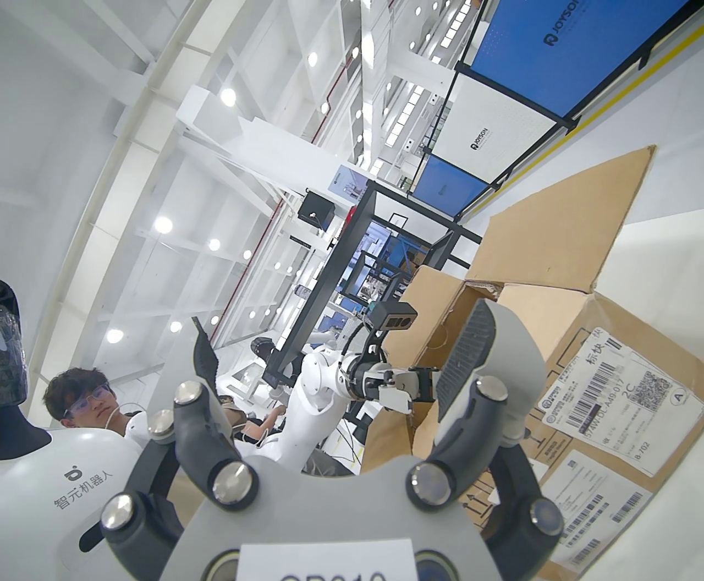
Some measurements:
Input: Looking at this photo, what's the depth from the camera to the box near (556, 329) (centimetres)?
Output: 20.0 cm
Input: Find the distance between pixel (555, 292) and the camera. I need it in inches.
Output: 8.5 in
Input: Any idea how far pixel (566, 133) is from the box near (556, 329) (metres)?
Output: 3.072 m
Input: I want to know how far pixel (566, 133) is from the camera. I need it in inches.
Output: 86.7 in
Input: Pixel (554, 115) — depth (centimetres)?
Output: 219.5 cm
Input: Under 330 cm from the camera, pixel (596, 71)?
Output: yep
